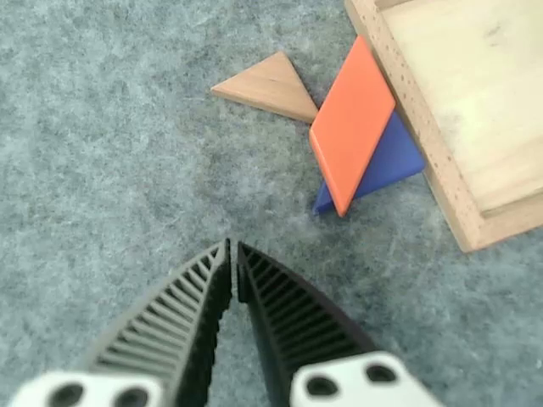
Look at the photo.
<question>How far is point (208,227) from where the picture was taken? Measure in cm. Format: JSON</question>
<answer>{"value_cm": 13.9}</answer>
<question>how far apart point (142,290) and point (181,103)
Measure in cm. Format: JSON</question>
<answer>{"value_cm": 7.0}</answer>
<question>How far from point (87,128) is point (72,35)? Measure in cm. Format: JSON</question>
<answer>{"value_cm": 4.0}</answer>
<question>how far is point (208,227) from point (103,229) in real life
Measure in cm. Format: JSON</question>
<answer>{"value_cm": 3.7}</answer>
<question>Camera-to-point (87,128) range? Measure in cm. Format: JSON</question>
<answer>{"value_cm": 14.4}</answer>
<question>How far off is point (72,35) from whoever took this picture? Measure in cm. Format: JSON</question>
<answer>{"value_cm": 15.3}</answer>
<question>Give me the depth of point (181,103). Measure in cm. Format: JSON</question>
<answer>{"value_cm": 14.6}</answer>
